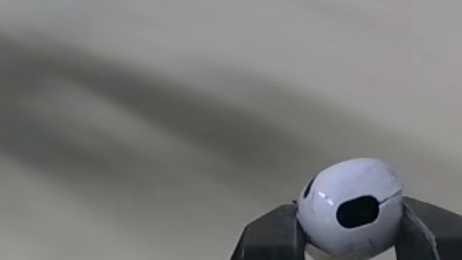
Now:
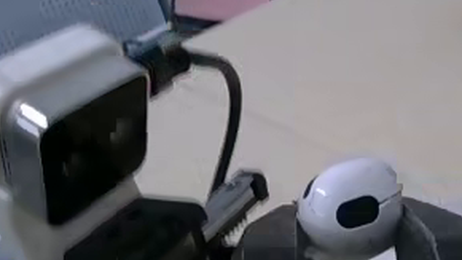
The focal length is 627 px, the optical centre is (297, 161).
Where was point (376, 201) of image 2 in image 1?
on the gripper
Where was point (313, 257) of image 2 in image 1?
on the gripper
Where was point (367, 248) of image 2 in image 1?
on the gripper
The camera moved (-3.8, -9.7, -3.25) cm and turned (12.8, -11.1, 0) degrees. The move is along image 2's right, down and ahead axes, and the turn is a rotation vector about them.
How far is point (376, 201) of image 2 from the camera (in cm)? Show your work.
Same point in image 1: it moves with the camera, so can't triangulate
Depth by eye ≈ 9.4 cm
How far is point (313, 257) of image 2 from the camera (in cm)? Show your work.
Same point in image 1: it moves with the camera, so can't triangulate
Depth by eye ≈ 10.1 cm
